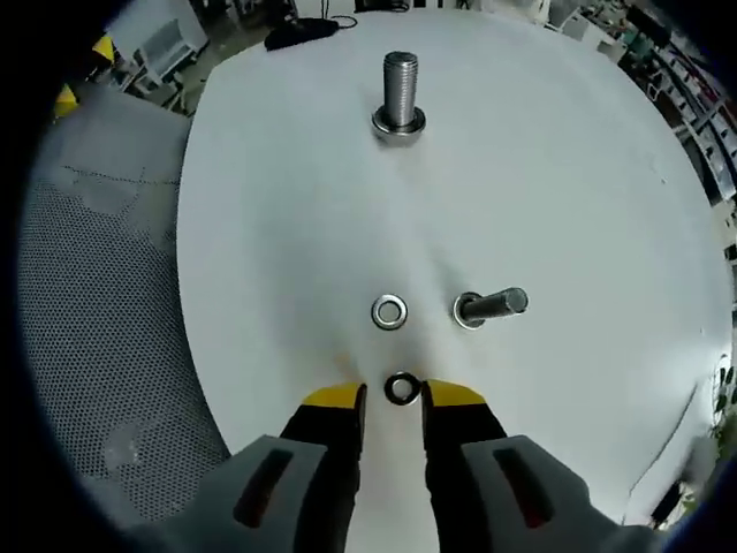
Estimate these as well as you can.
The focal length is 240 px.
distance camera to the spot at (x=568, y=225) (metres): 0.14
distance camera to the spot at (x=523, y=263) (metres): 0.13
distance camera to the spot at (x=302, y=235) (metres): 0.14
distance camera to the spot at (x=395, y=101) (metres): 0.11
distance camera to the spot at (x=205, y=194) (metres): 0.15
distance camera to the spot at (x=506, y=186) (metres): 0.14
